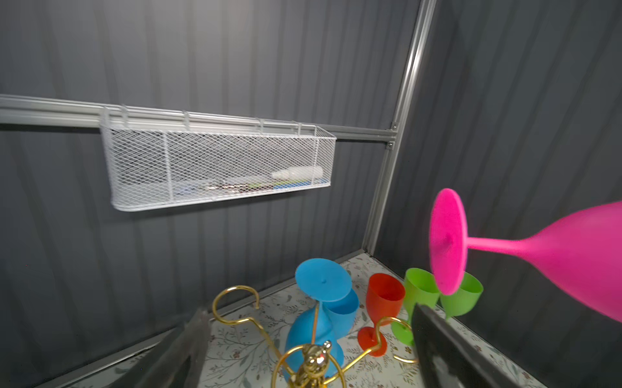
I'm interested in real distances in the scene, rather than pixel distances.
For the log: distance between the spot at pixel (478, 317) and the spot at pixel (368, 201)?
47.5 centimetres
Please report the distance between the lens and the spot at pixel (260, 181).
44.7 centimetres
hey which is further back, the spot at pixel (114, 28) or the spot at pixel (483, 106)
The spot at pixel (483, 106)
The spot at pixel (425, 21) is how far from the camera?
66.9 centimetres
From the camera, how far is the spot at pixel (478, 317)?
65.9 centimetres
distance camera the spot at pixel (368, 201)
87.0 centimetres
